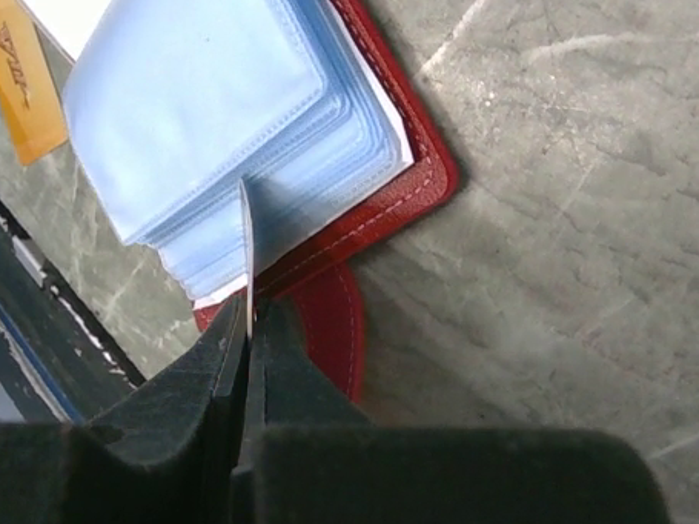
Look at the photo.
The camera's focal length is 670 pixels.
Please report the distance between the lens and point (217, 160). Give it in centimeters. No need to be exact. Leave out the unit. 15
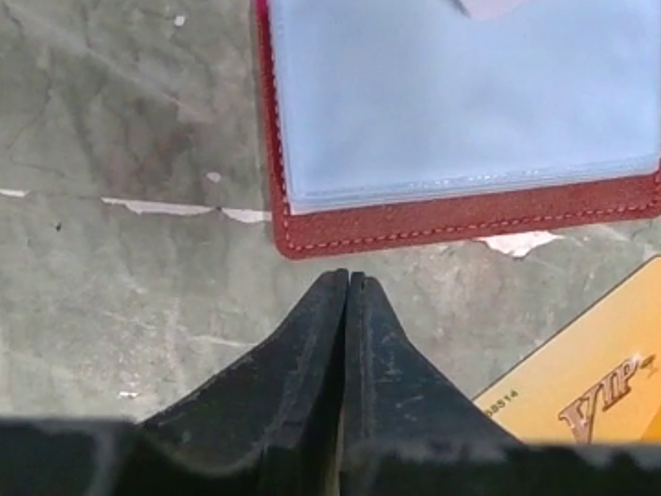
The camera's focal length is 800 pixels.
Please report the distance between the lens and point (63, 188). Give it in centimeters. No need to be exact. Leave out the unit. 18
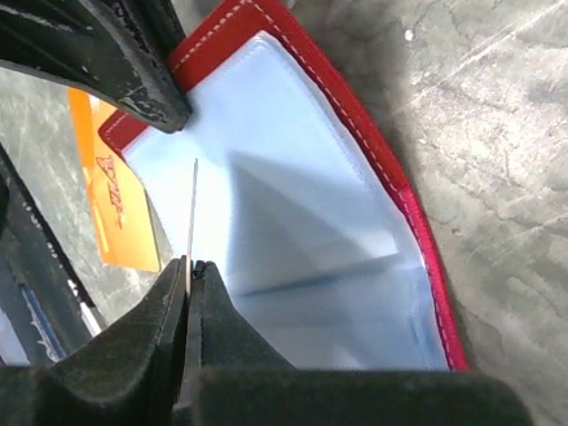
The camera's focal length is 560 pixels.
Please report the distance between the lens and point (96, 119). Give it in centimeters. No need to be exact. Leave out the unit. 24
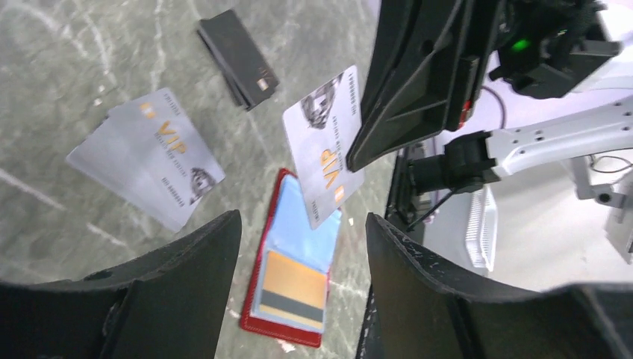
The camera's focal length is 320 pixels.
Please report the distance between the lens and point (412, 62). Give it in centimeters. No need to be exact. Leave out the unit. 19
